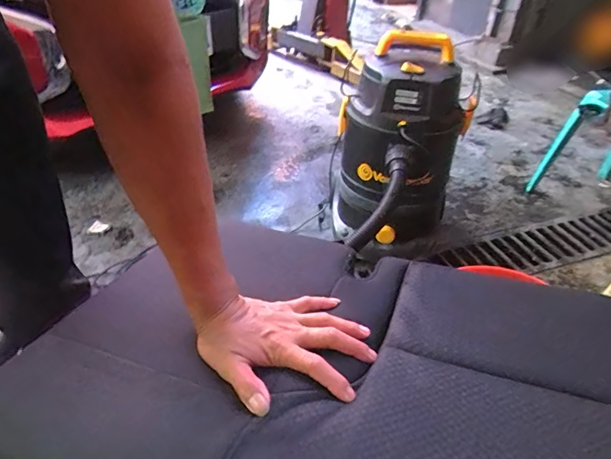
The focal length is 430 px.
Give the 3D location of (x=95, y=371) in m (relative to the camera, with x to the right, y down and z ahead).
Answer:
(-0.197, 0.133, 0.405)

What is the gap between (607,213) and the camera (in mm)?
1566

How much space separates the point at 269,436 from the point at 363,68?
1.03 meters

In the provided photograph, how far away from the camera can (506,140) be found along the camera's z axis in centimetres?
212.3

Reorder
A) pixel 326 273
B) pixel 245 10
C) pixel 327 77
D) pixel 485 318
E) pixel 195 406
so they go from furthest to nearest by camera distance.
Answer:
1. pixel 327 77
2. pixel 245 10
3. pixel 326 273
4. pixel 485 318
5. pixel 195 406

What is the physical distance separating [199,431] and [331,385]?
0.12 meters

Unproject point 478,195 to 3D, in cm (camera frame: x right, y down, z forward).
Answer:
(69.4, -13.8, 172.9)

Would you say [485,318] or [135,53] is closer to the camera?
[135,53]

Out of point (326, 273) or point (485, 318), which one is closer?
point (485, 318)

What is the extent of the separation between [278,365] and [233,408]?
0.189 ft

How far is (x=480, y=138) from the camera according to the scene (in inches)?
83.87

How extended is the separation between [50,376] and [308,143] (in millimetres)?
1861

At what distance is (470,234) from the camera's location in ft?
4.99

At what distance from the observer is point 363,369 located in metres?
0.44

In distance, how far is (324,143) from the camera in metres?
2.11

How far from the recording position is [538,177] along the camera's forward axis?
1804mm

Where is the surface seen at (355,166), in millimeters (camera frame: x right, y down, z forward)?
(144, -180, 1233)

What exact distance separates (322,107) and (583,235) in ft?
5.16

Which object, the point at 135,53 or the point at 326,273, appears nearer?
the point at 135,53

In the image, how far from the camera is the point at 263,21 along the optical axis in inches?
85.84

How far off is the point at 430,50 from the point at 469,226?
2.239 feet

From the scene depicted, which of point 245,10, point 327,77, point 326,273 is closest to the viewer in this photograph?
point 326,273

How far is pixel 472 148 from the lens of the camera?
6.677 ft
